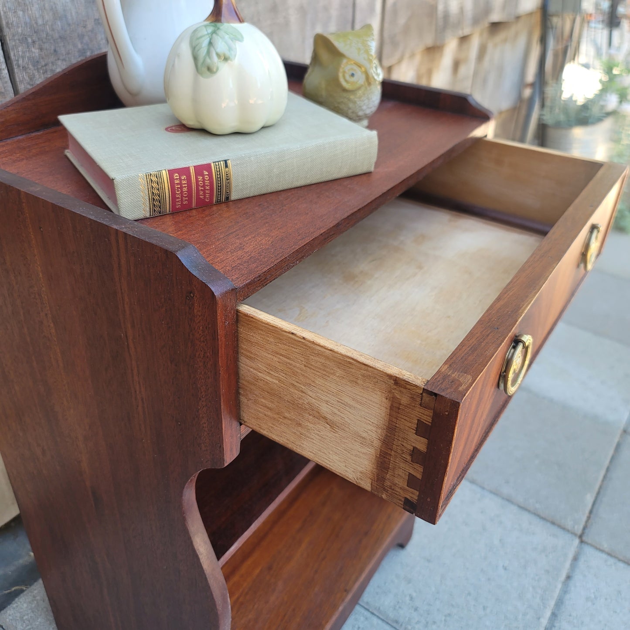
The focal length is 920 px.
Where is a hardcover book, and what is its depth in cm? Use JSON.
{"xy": [210, 161], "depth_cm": 67.2}
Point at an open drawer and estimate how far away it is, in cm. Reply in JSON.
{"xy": [424, 319], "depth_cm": 74.0}
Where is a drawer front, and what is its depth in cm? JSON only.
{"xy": [495, 335], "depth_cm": 60.4}
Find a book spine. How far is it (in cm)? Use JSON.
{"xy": [245, 176], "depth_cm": 69.5}
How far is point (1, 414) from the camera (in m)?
0.803
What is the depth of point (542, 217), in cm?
92.6
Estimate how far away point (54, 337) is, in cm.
68.9
